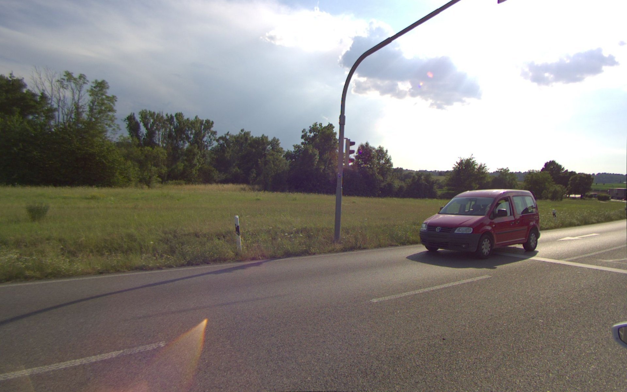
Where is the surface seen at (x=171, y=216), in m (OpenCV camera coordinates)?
(-4.80, 0.58, 10.70)

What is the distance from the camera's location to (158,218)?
33.5 feet

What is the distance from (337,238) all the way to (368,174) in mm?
51273

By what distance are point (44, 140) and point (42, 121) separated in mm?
2189

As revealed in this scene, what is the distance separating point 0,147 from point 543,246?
46.3 m

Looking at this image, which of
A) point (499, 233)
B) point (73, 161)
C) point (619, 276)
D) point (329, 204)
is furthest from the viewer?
point (73, 161)

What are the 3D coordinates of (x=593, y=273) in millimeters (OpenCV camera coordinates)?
(5765, 1509, 6682)

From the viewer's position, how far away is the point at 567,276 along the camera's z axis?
628 centimetres

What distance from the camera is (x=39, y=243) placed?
7.21 m

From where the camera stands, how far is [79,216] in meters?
9.82

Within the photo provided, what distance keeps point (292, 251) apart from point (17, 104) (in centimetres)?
5084

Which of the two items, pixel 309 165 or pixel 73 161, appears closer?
pixel 73 161

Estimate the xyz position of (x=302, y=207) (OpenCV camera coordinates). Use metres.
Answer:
(-0.67, 0.44, 16.46)

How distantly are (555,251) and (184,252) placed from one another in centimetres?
1050

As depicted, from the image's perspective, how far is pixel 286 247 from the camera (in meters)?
8.87

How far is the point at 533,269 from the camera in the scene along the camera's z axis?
694 centimetres

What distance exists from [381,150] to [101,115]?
4649 centimetres

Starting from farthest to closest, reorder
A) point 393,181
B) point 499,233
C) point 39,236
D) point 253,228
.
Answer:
1. point 393,181
2. point 253,228
3. point 499,233
4. point 39,236

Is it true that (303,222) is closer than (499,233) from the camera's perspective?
No

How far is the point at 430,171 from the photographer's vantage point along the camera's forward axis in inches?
2541

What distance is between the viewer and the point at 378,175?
57561 mm

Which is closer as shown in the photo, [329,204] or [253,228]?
[253,228]

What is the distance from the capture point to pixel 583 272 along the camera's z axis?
668 cm
